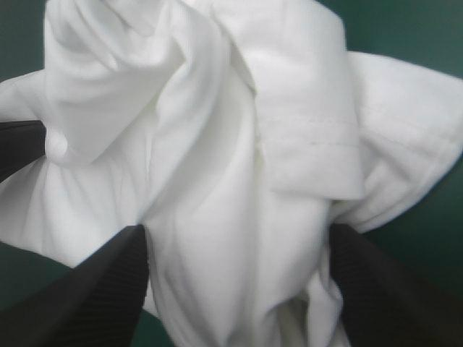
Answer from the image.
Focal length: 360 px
tool tip to the T-shirt at <218, 144>, distance please
Give it in cm. Tell me briefly.
Distance is 3.8 centimeters.
